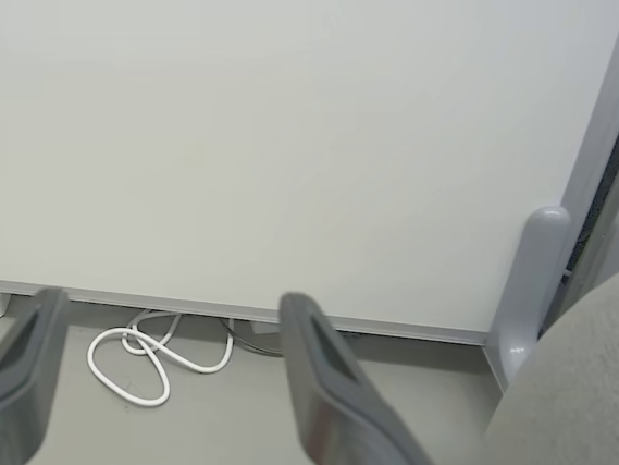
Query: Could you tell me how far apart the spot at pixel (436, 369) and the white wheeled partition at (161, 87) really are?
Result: roughly 48.8 centimeters
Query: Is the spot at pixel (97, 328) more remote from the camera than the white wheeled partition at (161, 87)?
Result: yes
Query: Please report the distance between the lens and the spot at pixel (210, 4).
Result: 50.5 centimeters from the camera.
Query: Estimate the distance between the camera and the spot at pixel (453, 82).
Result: 54.2 centimeters from the camera.
